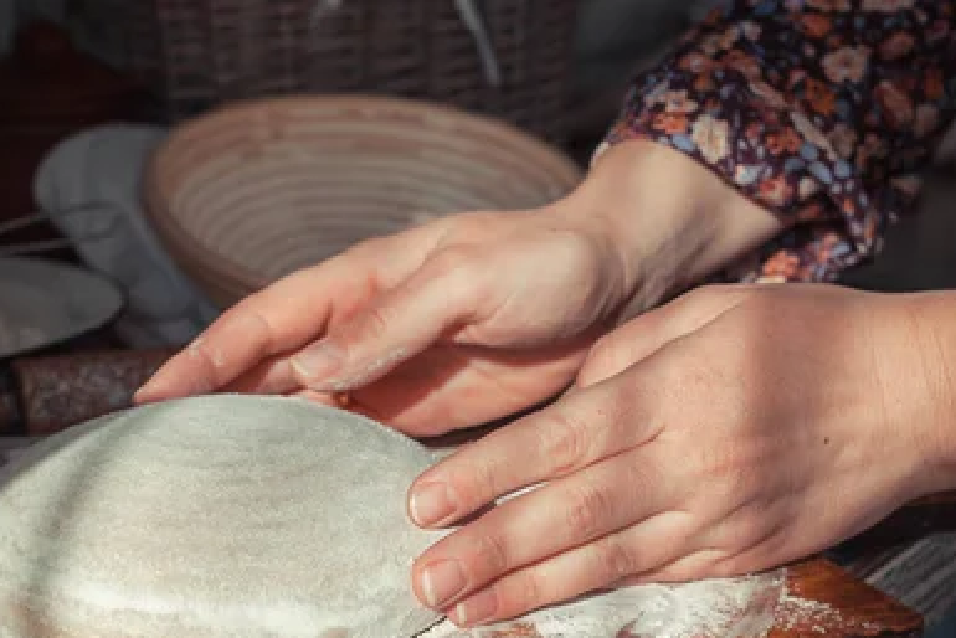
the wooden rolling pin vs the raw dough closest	raw dough
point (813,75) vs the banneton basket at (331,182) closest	point (813,75)
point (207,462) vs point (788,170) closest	point (207,462)
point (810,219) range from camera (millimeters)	1169
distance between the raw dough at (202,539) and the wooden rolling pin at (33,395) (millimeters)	237
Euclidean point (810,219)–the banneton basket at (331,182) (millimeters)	306
